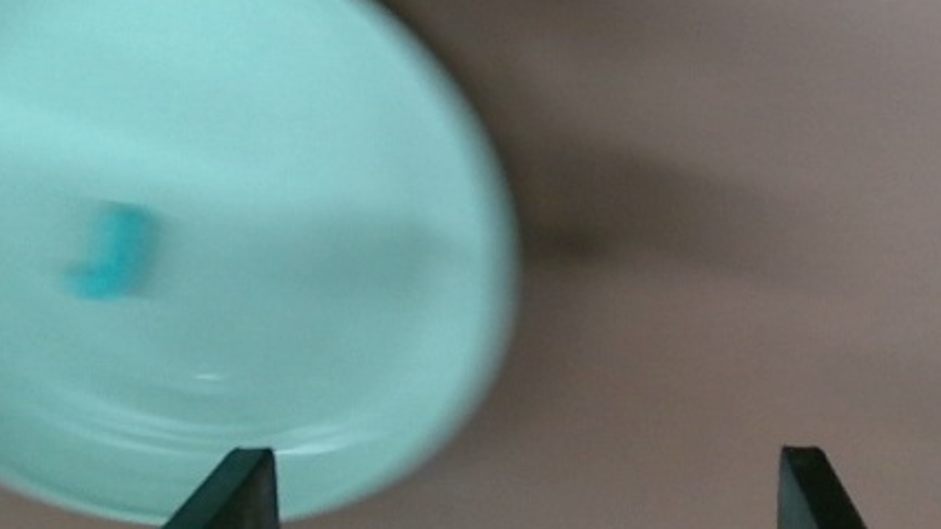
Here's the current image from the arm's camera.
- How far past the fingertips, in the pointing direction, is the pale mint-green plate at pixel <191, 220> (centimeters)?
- 10.1 centimeters
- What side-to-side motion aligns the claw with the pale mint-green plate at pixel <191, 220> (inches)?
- left by 4.4 inches
